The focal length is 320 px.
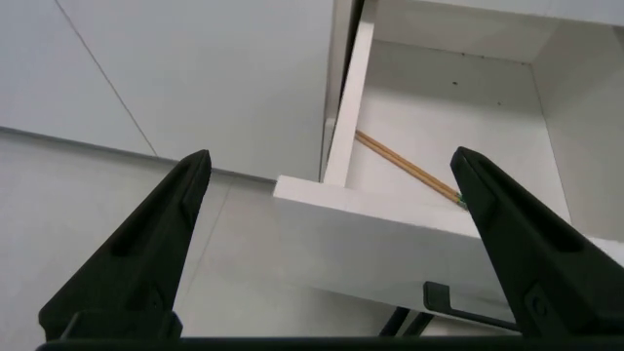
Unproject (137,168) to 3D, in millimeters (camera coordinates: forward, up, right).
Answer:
(818, 29, -444)

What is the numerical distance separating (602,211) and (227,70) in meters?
0.496

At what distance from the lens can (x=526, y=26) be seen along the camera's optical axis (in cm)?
47.3

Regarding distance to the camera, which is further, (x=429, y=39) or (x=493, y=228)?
(x=429, y=39)

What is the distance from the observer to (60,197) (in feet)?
2.646

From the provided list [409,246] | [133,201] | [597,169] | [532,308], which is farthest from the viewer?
[133,201]

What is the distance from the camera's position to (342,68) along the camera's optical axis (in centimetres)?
42.5

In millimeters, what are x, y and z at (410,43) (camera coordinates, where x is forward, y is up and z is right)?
(532, 228, 169)

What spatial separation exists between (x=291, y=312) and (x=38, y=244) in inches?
25.02

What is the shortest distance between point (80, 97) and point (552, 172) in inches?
31.25

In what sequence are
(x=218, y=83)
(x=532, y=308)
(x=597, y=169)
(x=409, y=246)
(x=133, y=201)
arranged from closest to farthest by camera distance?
(x=532, y=308) < (x=409, y=246) < (x=597, y=169) < (x=218, y=83) < (x=133, y=201)

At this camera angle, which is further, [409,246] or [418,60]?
[418,60]

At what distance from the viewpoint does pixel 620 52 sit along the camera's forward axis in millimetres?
357

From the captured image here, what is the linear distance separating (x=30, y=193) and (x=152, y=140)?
0.434 metres

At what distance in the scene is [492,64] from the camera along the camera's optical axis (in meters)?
0.524

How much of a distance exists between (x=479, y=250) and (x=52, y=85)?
2.407 ft

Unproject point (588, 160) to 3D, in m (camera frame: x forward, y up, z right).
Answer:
(0.374, 0.022, 0.332)

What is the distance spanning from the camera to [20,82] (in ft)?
1.971

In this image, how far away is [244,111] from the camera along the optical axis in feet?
1.721

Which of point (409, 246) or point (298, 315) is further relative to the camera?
point (298, 315)

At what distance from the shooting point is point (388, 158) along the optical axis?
1.460 ft

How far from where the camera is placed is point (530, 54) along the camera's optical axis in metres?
0.501

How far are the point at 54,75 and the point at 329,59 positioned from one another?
50.2 cm
